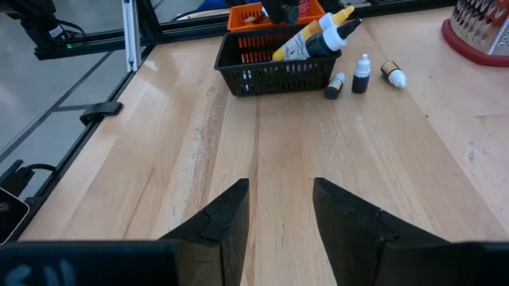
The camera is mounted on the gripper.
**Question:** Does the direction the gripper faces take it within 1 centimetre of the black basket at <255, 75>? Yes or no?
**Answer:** No

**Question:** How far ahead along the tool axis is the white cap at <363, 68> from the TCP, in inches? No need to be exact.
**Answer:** About 9 inches along the axis.

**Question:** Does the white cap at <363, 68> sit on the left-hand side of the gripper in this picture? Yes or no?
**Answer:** No

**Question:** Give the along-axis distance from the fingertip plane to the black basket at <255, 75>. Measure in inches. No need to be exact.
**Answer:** 10 inches in the pointing direction.

